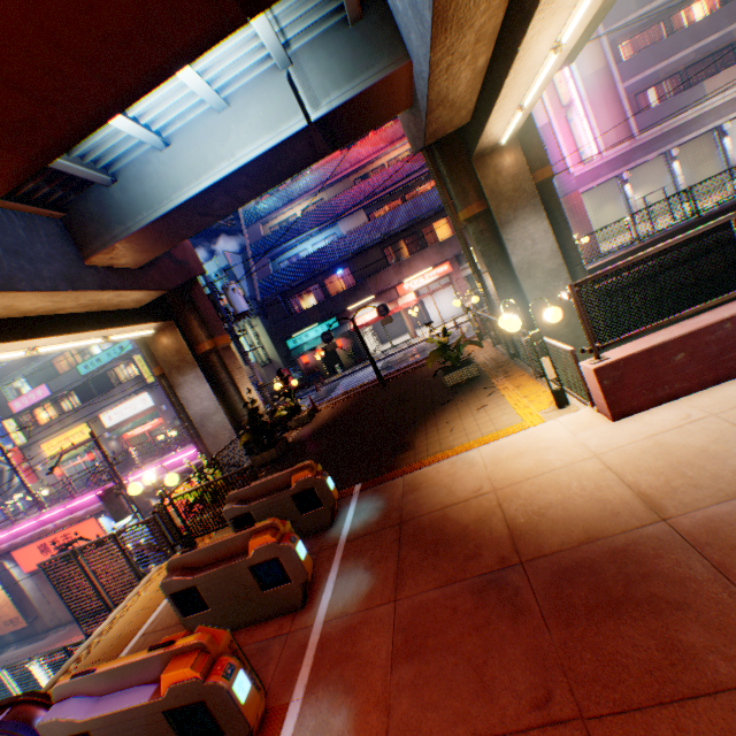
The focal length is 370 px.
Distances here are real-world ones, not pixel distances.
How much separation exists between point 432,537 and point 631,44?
32.7 meters

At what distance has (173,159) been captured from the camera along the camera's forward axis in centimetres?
913

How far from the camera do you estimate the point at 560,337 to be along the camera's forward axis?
42.8ft

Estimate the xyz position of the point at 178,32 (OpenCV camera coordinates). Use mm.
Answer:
(-2562, -4540, 4984)

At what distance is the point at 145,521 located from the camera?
870cm

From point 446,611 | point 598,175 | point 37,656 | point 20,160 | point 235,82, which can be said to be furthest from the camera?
point 598,175

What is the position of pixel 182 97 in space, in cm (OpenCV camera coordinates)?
(-408, -594, 808)

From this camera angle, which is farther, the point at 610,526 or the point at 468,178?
the point at 468,178

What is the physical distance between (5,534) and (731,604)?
32234mm

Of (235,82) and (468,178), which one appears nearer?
(235,82)

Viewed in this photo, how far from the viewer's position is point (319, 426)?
14383 millimetres

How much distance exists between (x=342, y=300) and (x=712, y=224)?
72.6 feet

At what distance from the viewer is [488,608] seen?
3.70 meters

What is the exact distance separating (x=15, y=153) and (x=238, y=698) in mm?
7853

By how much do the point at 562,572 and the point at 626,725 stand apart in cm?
133

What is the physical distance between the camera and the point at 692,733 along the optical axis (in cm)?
228

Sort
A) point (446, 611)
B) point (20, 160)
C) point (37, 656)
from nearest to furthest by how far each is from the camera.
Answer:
point (446, 611)
point (20, 160)
point (37, 656)

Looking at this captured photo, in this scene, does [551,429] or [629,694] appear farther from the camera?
[551,429]

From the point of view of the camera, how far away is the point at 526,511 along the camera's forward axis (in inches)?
187

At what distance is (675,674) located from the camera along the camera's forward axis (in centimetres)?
257

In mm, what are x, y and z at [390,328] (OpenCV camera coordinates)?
(2043, -3615, 33531)

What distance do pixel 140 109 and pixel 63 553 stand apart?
10.6m

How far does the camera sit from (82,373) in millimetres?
31328
